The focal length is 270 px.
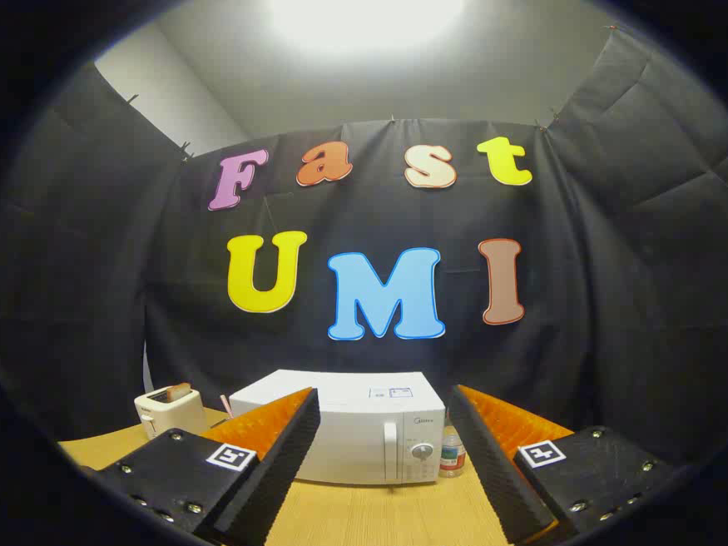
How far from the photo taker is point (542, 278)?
2.405 feet

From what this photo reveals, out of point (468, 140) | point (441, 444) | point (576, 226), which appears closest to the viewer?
point (441, 444)

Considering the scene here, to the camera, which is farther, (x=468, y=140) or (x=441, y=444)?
(x=468, y=140)

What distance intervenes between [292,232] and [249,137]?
2667 millimetres

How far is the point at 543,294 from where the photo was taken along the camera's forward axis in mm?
719

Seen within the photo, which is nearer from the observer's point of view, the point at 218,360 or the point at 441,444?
the point at 441,444

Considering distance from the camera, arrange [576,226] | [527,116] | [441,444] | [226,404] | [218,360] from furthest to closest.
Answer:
1. [527,116]
2. [218,360]
3. [576,226]
4. [226,404]
5. [441,444]

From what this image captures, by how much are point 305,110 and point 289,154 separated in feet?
5.782

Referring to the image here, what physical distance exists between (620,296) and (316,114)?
2891 millimetres

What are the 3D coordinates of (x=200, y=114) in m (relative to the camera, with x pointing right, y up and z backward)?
(-1.629, 1.759, -1.819)

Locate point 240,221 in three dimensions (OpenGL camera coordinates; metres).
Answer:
(-0.489, 0.232, -0.978)

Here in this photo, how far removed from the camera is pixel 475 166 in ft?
2.946

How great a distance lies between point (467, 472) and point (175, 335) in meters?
1.082

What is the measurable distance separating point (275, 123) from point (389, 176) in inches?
92.92

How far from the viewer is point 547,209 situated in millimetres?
774

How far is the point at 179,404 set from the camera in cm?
47.9

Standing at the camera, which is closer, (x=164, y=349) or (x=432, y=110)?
(x=164, y=349)

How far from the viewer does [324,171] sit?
1004 mm

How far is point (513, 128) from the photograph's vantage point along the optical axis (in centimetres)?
94.3

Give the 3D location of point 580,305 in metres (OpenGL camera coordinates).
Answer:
(0.653, -0.109, -0.632)

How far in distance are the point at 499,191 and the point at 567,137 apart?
478mm

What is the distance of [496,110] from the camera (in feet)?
5.995

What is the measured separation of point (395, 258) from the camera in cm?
83.2
